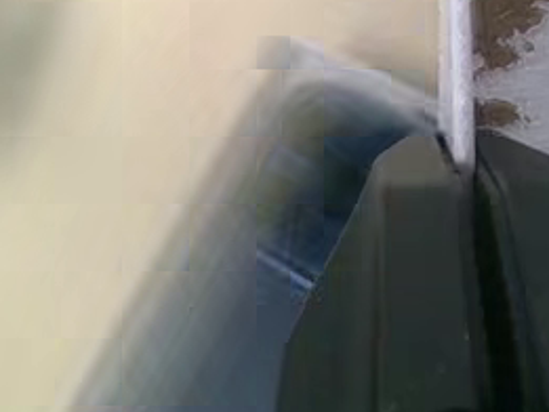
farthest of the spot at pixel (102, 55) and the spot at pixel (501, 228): spot at pixel (102, 55)
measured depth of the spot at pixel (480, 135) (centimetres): 8.6
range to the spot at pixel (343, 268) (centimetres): 7.1
